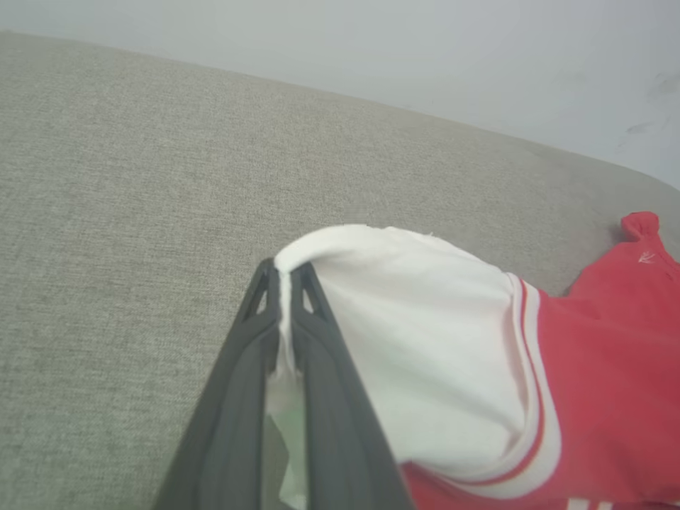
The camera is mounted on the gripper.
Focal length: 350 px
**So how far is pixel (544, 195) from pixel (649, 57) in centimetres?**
The distance is about 51.9 cm.

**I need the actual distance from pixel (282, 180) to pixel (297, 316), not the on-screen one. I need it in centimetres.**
Close to 17.8 cm.

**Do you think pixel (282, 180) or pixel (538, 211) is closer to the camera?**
That would be pixel (282, 180).

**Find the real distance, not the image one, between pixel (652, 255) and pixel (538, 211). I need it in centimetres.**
The distance is about 9.9 cm.

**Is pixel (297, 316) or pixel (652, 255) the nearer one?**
Pixel (297, 316), by the look of it.

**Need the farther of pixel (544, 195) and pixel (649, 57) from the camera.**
That would be pixel (649, 57).

